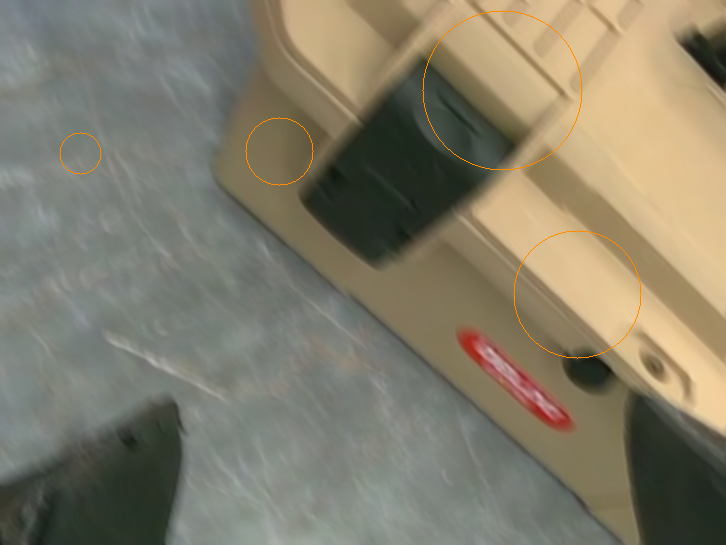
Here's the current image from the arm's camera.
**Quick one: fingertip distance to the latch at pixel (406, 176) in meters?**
Close to 0.180 m.

